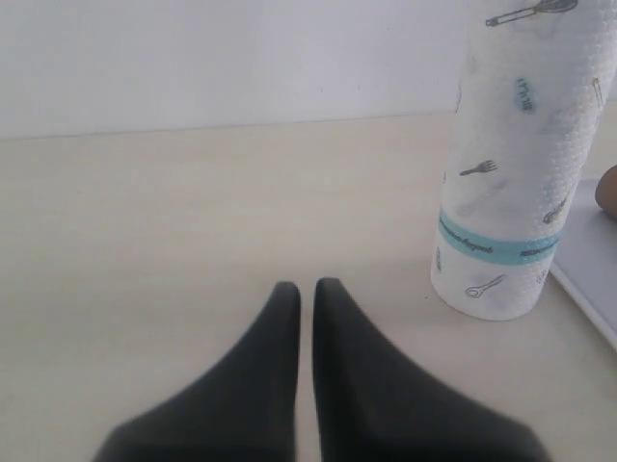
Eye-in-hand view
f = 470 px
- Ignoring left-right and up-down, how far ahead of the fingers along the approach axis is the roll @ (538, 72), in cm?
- 15.8 cm.
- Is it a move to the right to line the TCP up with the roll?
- Yes.
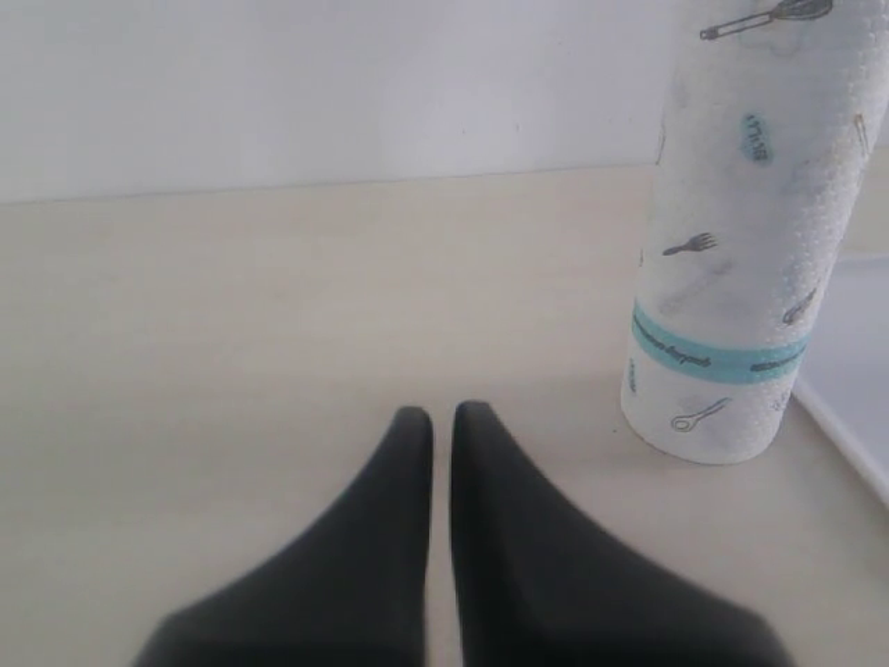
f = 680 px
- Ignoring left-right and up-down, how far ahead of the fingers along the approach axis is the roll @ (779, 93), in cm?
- 15.7 cm.
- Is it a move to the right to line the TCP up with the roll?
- Yes.
